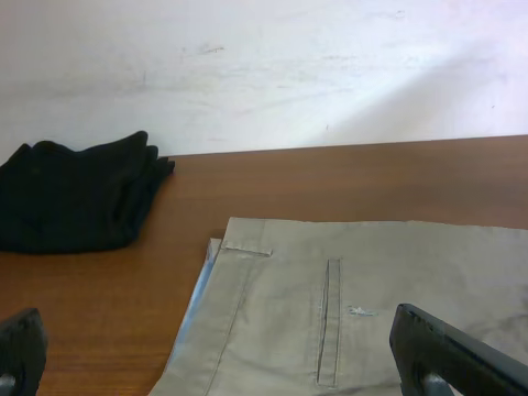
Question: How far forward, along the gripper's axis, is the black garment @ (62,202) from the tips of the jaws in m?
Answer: ~0.337 meters

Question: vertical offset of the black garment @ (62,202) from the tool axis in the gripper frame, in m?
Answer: Down: 0.134 meters

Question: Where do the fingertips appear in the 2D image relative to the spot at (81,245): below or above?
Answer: Below

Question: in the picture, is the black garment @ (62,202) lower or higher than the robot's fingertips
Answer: Higher

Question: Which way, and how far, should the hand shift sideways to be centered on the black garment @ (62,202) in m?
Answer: Left: 0.205 meters

